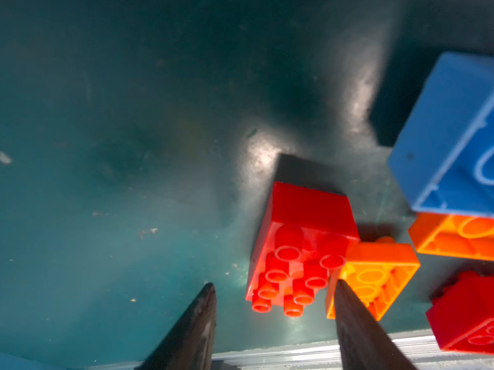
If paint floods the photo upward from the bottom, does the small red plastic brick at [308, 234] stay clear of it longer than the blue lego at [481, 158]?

No.

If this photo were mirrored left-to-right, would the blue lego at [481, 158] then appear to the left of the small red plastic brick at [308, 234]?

Yes.

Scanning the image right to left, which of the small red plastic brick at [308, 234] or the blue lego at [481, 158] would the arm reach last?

The small red plastic brick.

